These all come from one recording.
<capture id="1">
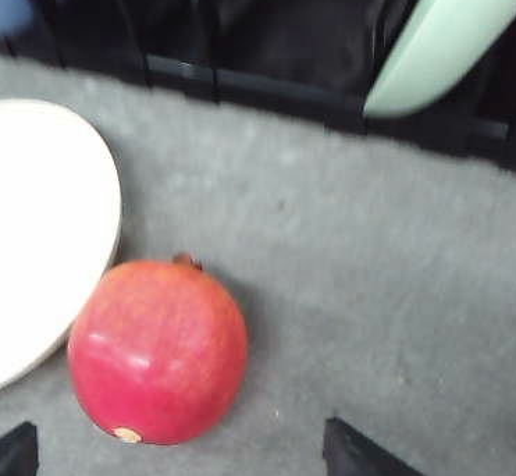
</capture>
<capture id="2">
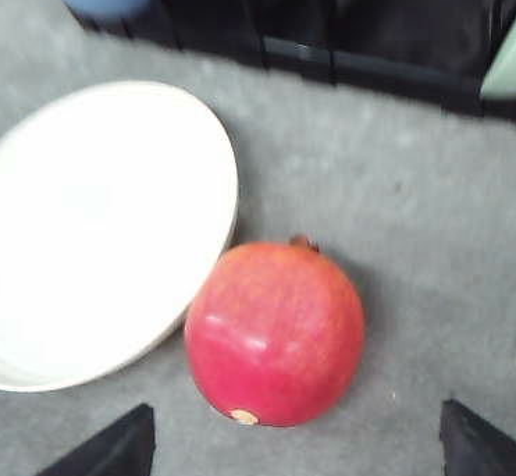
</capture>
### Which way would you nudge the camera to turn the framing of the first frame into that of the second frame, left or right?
left

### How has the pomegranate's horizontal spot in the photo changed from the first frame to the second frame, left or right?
right

